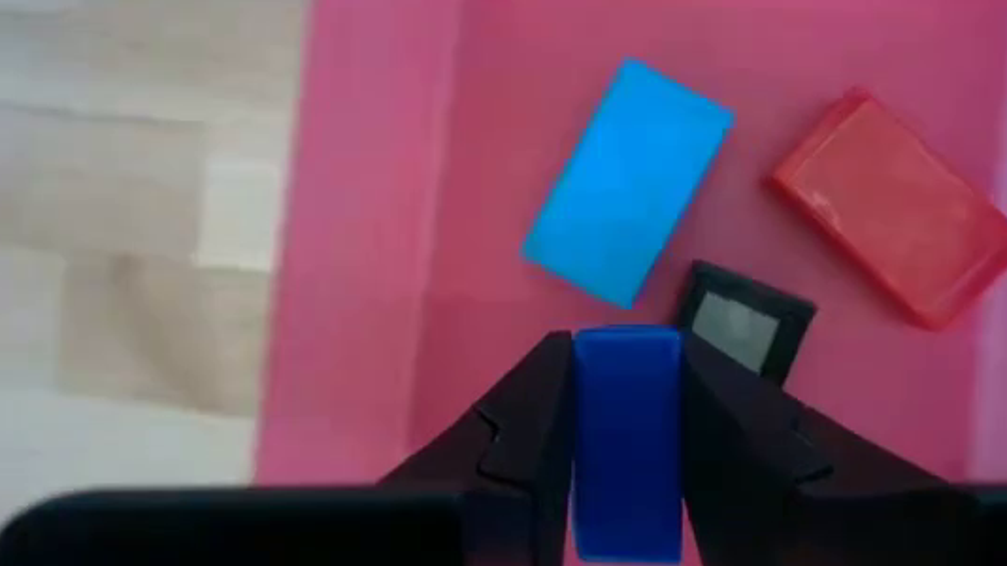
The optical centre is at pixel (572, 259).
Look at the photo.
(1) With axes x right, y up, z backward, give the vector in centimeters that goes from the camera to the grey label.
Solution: (4.8, -1.8, -16.7)
